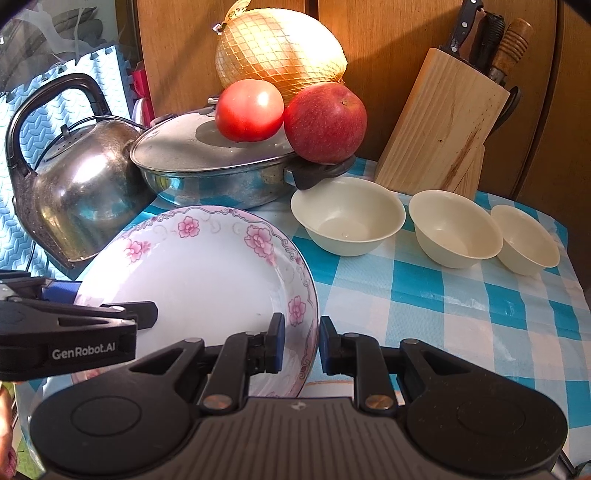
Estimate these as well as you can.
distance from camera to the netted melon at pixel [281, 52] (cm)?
Depth: 23.8 cm.
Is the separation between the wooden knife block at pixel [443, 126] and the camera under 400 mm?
Yes
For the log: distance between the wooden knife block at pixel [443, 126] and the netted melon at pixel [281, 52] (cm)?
Approximately 21.3 cm.
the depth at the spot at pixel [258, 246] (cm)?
The depth is 17.6 cm.
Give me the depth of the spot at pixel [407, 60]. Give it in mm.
It's 291 mm away.
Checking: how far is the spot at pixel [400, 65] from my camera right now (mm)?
302 mm from the camera.
